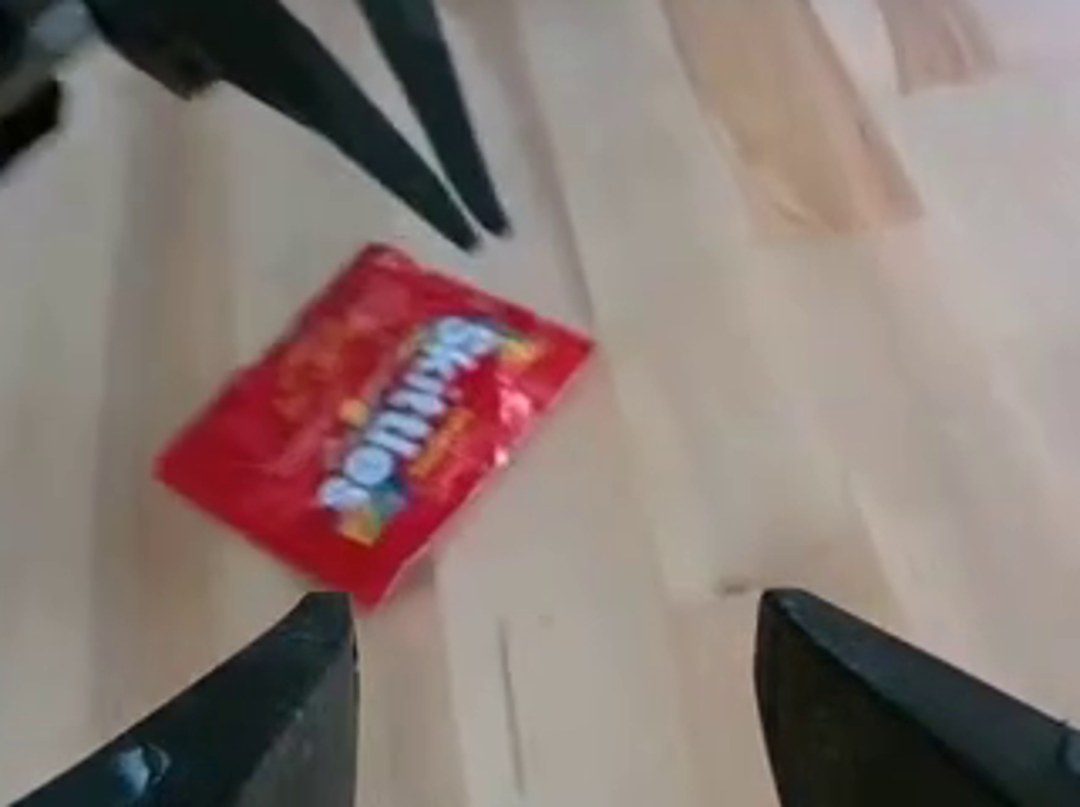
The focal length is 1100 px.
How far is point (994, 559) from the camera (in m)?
0.217
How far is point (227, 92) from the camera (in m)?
0.341
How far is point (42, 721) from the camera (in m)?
0.223
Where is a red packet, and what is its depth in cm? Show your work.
Position in the image: (358, 435)
Endpoints: (260, 539), (480, 294)
Apparent span = √((480 − 260)² + (539 − 294)²) = 329 px
Physical span ≈ 8.0 cm
Depth = focal length × physical span ÷ apparent span = 1100 × 8.0 ÷ 329 = 26.7 cm
